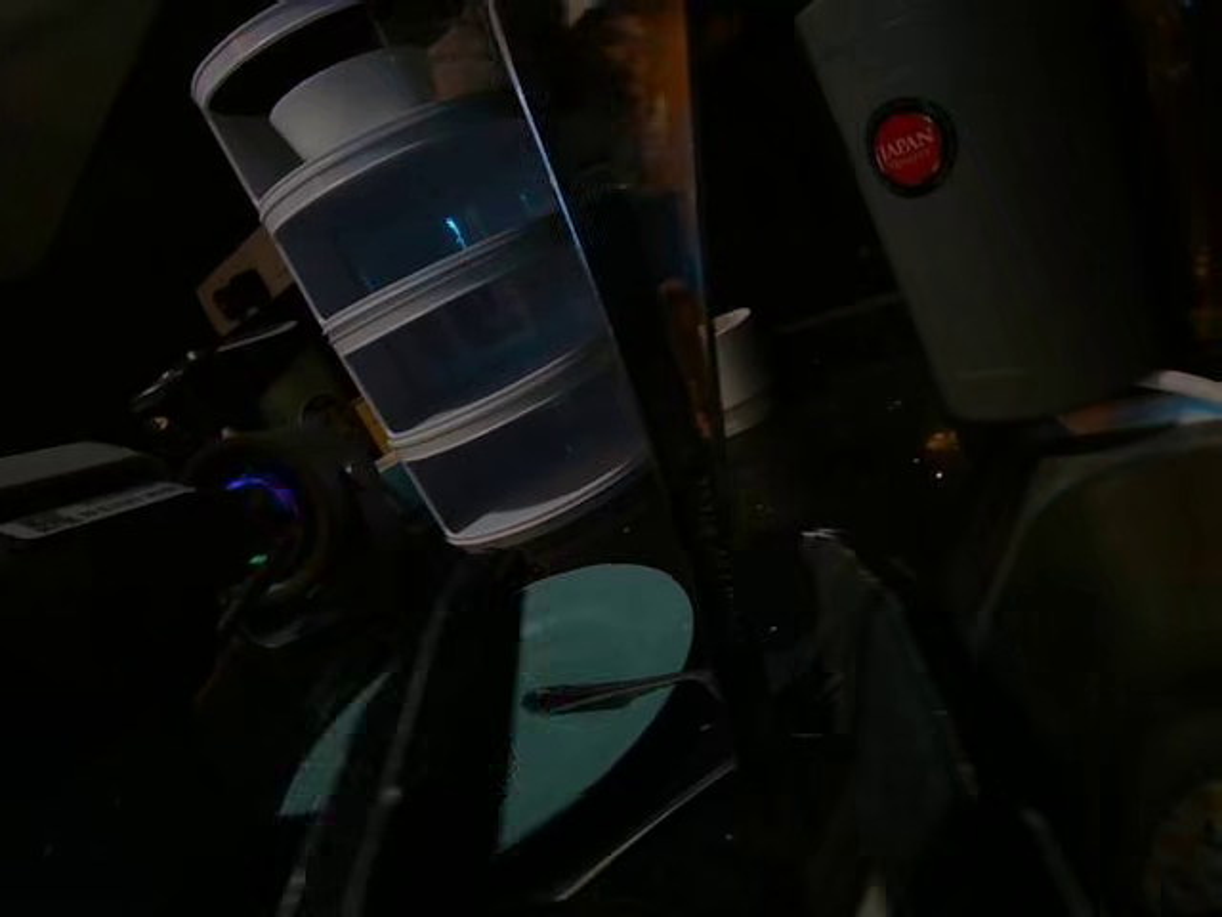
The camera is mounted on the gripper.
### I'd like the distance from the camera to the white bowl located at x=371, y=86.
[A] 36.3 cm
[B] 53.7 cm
B

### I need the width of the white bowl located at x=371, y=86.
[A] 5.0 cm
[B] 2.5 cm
A

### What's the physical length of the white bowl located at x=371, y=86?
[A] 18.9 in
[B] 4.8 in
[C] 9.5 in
B

